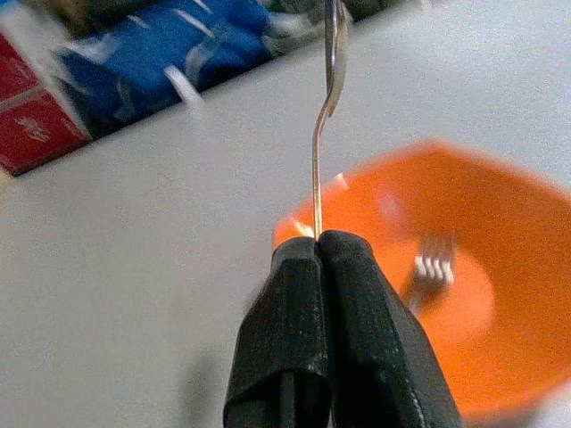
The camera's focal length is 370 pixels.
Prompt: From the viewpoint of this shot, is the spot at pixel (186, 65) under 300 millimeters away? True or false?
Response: false

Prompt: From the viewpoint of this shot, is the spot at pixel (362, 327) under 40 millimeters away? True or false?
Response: false

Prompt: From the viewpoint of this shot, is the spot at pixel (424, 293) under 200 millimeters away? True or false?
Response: false

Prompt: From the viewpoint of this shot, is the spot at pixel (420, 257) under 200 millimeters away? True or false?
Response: false

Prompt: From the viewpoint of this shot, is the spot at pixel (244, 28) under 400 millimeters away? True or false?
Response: false

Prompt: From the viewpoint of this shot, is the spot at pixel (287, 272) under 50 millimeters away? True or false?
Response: false

